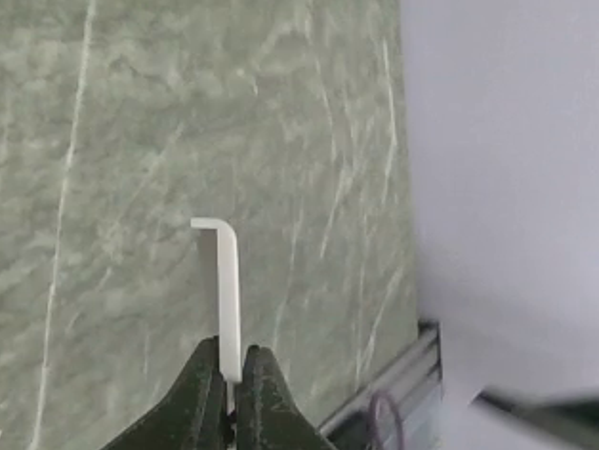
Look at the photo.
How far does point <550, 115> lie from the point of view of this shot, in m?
approximately 0.725 m
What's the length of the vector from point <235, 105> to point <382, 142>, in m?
approximately 0.232 m
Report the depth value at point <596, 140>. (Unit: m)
approximately 0.710 m
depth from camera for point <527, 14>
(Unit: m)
approximately 0.716 m
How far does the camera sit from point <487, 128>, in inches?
approximately 29.8 in
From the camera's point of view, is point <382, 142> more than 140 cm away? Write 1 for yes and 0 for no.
0
